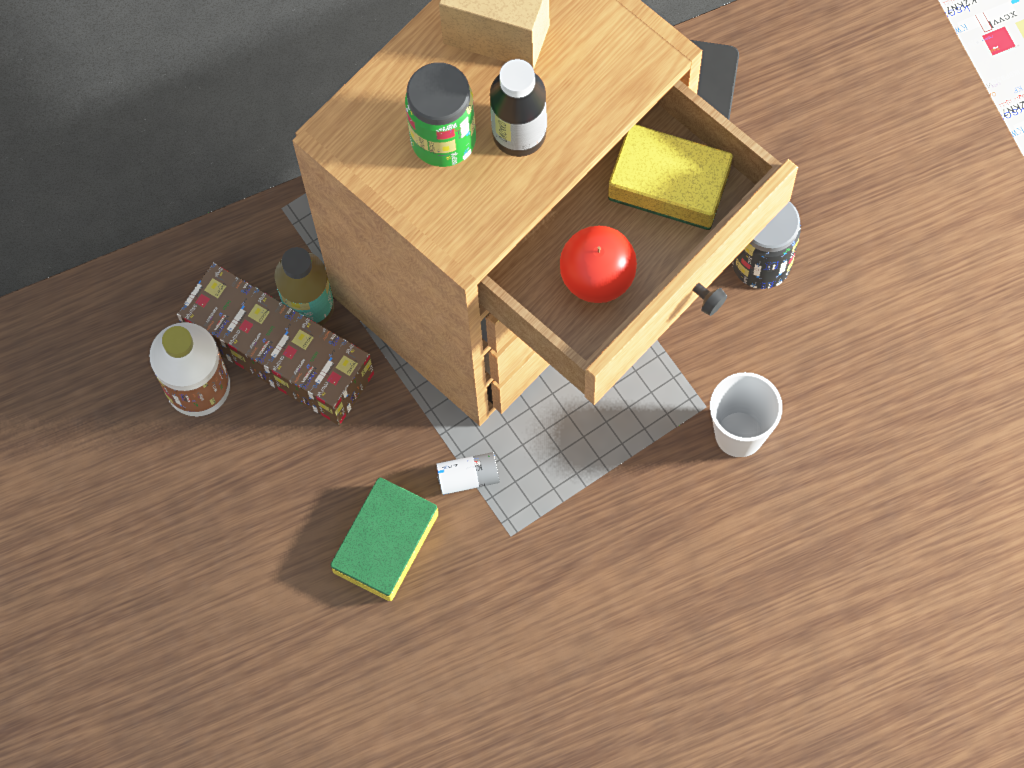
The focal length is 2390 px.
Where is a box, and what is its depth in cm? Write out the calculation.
Pixel: (279, 344)
Opposite edges: (191, 293), (360, 393)
Size in the image = √((360 - 191)² + (393 - 293)²) = 196 px
True size ≈ 20.5 cm
Depth = focal length · true size / size in the image = 2390 · 20.5 / 196 = 250.0 cm
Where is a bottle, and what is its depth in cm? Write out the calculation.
Pixel: (190, 369)
Opposite edges: (161, 384), (219, 354)
Size in the image = √((219 - 161)² + (384 - 354)²) = 65 px
True size ≈ 6.6 cm
Depth = focal length · true size / size in the image = 2390 · 6.6 / 65 = 242.7 cm
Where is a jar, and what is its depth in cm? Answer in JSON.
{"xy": [770, 251], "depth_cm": 246.2}
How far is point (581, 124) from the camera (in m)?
2.18
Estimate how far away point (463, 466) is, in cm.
247.6
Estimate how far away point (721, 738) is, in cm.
241.7
